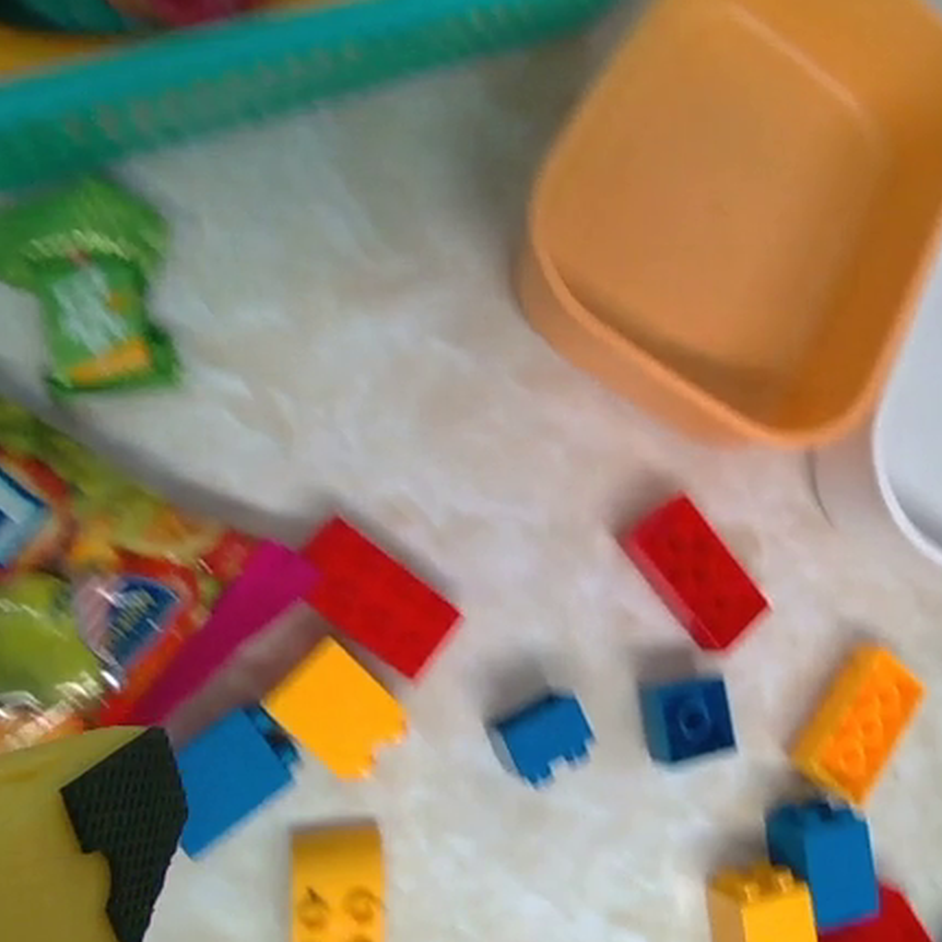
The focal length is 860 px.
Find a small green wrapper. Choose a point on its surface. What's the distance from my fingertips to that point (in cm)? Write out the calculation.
Where the fingertips would meet: at (600, 775), depth ≈ 9.4 cm
Small green wrapper: at (95, 307), depth ≈ 30.4 cm
Ahead = object depth − fingertip depth = 30.4 − 9.4 = 21.0 cm
Right of the fingertips ≈ -17.8 cm
Down from the fingertips ≈ -8.9 cm
Distance = √(ahead² + right² + down²) = √(21.0² + (-17.8)² + (-8.9)²) = 28.9 cm
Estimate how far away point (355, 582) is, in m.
0.32
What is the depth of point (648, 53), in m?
0.42
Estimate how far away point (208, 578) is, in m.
0.29
